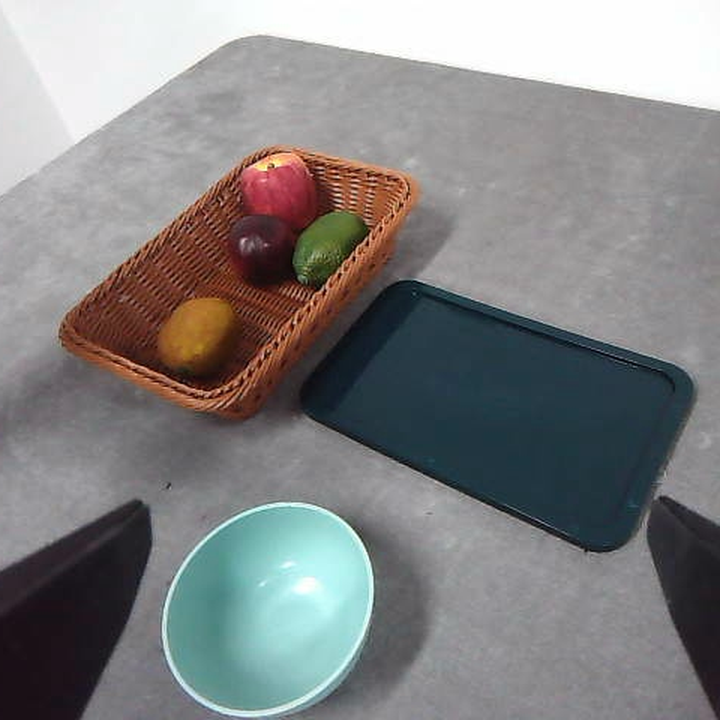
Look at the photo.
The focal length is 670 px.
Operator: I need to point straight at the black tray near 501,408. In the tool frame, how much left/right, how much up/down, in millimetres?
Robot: 76 mm to the right, 146 mm down
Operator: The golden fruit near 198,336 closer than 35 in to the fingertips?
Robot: yes
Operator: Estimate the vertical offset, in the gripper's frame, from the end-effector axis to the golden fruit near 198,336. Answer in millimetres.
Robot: 104 mm down
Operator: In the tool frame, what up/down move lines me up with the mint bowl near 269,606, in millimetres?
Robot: 228 mm down
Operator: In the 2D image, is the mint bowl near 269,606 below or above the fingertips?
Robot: below
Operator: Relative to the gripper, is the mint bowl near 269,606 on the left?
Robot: yes
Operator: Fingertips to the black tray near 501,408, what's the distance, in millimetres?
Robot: ~389 mm
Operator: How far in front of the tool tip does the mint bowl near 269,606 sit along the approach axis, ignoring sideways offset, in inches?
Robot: ~9.3 in
